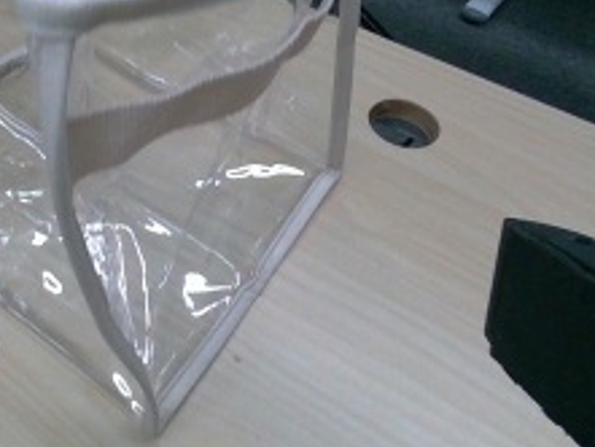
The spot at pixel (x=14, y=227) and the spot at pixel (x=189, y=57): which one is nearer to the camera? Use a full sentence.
Between the spot at pixel (x=14, y=227) and the spot at pixel (x=189, y=57), the one more in the foreground is the spot at pixel (x=14, y=227).

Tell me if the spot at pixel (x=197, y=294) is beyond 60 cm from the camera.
no

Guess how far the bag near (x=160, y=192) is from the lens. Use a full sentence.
As far as I can tell, the bag near (x=160, y=192) is 35.5 cm from the camera.

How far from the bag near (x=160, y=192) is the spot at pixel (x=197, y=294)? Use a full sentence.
The distance from the spot at pixel (x=197, y=294) to the bag near (x=160, y=192) is 7.5 cm.

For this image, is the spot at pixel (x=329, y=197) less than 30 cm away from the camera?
no

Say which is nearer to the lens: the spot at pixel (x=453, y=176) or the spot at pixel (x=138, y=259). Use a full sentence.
For the spot at pixel (x=453, y=176) versus the spot at pixel (x=138, y=259), closer to the camera is the spot at pixel (x=138, y=259).

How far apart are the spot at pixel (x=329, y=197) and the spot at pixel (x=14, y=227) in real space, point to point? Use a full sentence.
Between the spot at pixel (x=329, y=197) and the spot at pixel (x=14, y=227), the distance is 19.3 cm.

